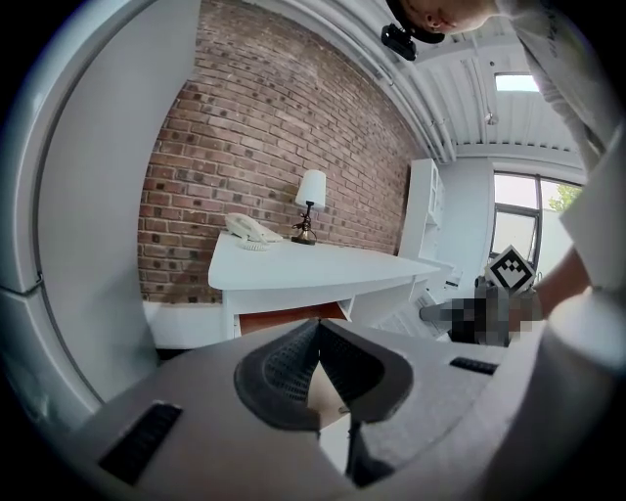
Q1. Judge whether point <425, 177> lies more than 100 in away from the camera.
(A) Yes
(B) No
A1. B

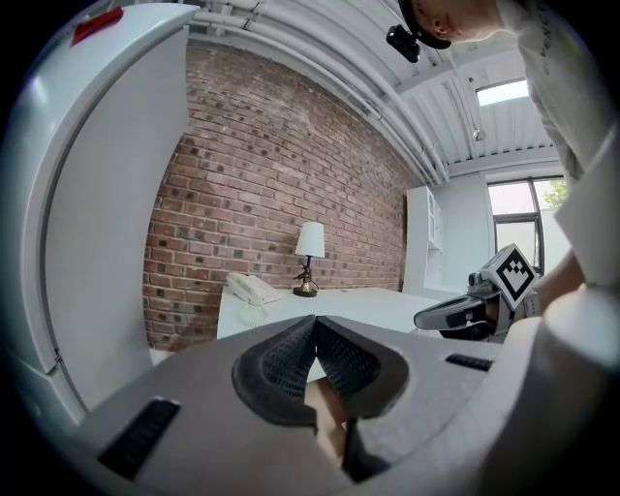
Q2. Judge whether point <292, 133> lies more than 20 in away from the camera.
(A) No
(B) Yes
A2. B

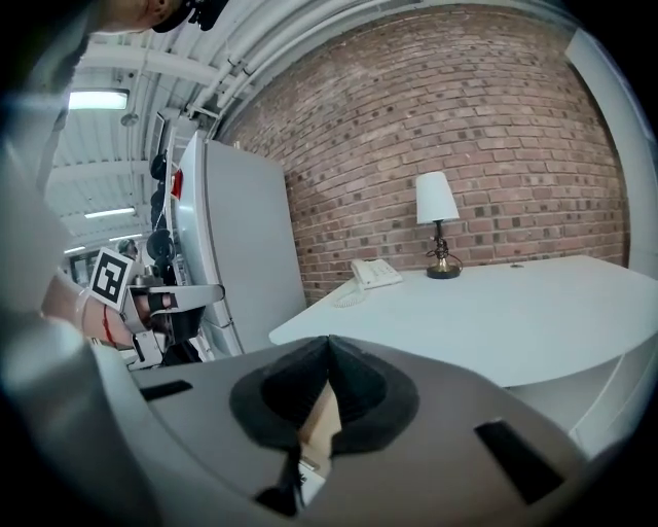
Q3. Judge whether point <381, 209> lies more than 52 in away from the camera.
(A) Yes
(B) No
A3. B

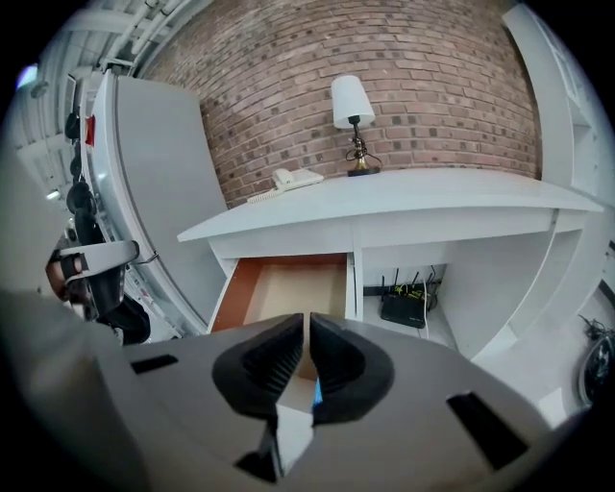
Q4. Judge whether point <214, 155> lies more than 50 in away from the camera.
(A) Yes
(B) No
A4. B

